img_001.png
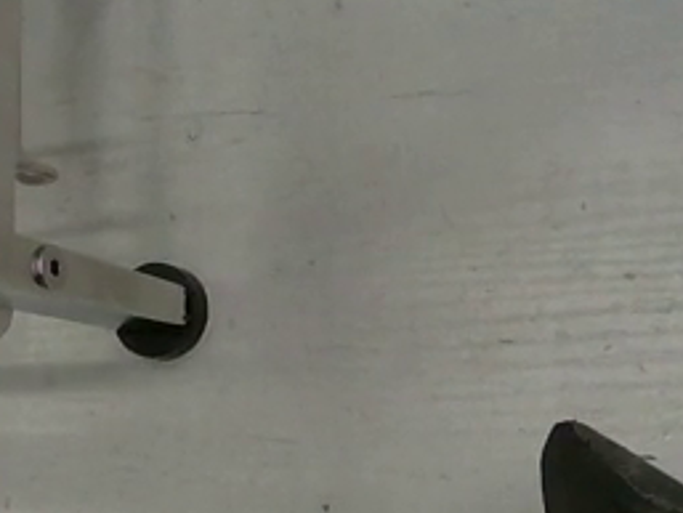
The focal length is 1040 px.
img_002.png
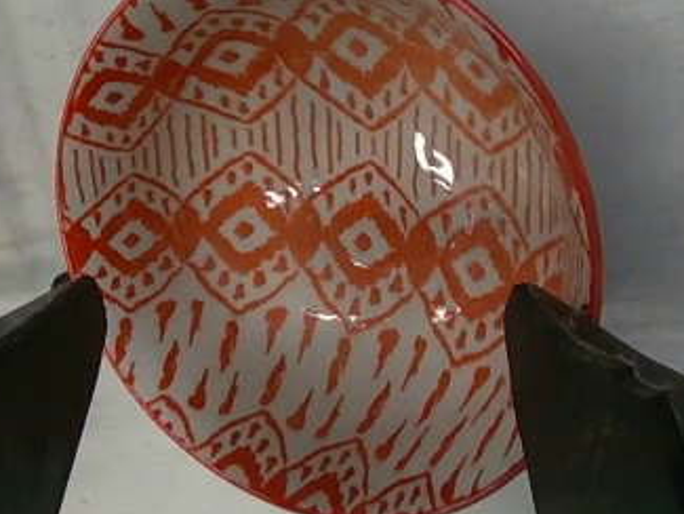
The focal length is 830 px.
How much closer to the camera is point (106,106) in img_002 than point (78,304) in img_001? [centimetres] 3.0
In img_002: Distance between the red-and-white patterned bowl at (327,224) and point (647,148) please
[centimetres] 7.5
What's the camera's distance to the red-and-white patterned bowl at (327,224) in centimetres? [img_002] 20.0
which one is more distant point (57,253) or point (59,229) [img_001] point (59,229)
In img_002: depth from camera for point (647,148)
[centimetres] 17.5
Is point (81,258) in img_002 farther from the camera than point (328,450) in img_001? no
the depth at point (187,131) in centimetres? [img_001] 26.4
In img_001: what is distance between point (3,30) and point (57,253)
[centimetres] 5.2
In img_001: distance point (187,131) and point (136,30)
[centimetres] 3.3
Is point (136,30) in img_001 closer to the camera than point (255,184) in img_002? no
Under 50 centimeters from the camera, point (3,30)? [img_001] yes
